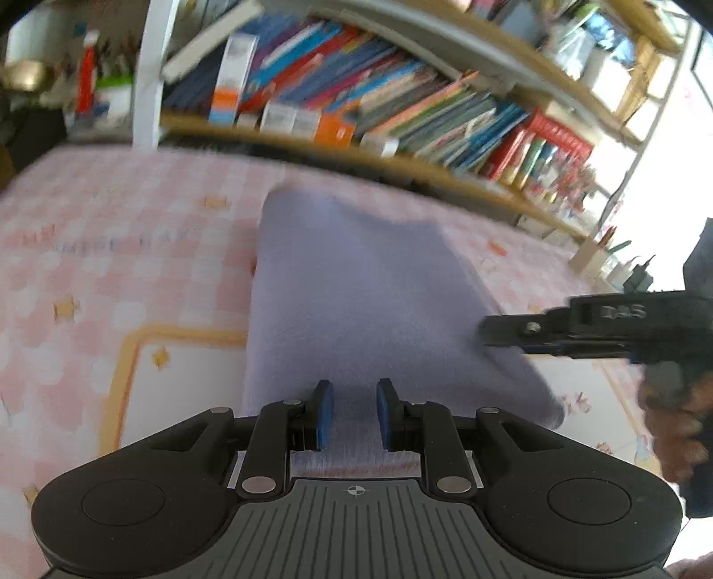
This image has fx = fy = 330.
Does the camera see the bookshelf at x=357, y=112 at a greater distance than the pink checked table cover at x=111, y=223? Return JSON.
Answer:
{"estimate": true}
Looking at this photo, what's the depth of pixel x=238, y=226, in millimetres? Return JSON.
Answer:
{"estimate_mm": 308}
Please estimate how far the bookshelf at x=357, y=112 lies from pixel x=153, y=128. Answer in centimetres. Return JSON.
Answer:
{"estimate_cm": 33}
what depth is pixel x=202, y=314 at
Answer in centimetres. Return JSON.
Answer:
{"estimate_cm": 22}
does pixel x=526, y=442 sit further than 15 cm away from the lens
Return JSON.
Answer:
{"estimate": false}
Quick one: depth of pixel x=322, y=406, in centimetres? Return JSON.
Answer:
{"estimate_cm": 10}
